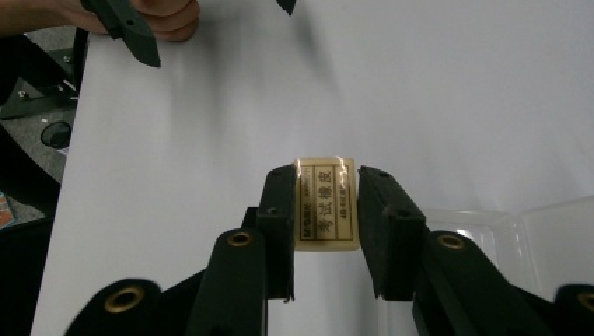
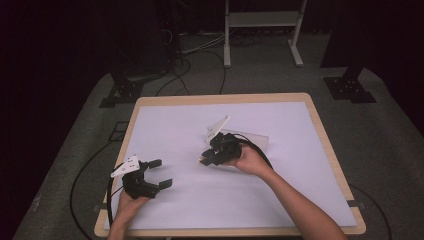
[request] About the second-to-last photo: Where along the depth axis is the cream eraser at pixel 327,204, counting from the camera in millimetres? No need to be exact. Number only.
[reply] 87
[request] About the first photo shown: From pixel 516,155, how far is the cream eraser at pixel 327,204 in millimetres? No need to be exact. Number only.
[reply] 182
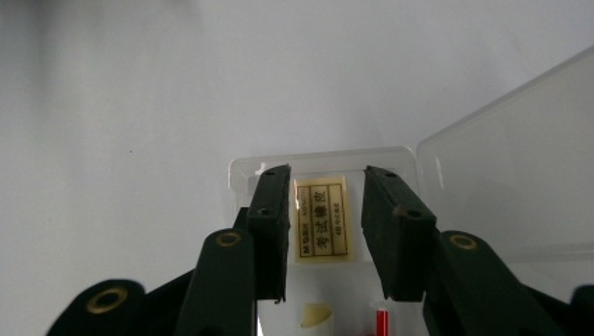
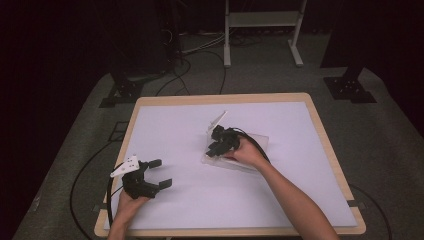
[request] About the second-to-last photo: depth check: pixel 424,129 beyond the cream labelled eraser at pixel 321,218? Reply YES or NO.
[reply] YES
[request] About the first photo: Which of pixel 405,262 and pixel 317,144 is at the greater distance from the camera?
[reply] pixel 317,144
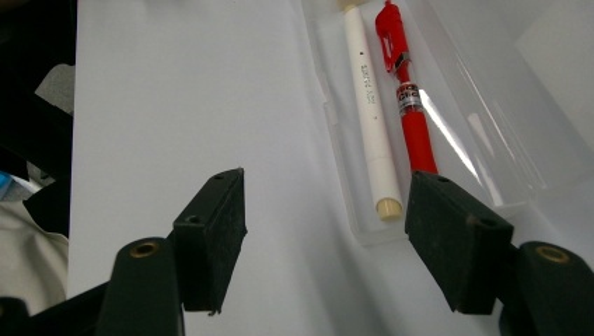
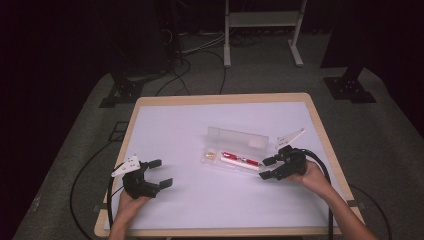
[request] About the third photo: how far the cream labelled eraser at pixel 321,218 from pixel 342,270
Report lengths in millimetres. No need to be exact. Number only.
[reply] 25
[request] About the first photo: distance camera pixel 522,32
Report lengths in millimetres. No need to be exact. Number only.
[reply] 250
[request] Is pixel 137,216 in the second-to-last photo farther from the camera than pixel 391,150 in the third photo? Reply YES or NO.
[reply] YES
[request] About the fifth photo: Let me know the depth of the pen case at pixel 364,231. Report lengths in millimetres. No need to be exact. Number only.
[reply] 143
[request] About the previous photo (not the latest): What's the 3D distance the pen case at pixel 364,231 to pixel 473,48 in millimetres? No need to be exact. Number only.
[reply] 125
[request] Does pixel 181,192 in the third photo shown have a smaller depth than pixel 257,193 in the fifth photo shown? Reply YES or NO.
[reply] YES
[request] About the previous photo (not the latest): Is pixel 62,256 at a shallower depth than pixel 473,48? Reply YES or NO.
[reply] NO
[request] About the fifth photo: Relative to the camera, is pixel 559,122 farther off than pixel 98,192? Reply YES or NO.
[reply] NO
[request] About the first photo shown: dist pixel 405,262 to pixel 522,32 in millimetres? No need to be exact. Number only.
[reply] 278
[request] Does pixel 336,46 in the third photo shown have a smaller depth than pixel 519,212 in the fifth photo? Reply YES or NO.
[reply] NO
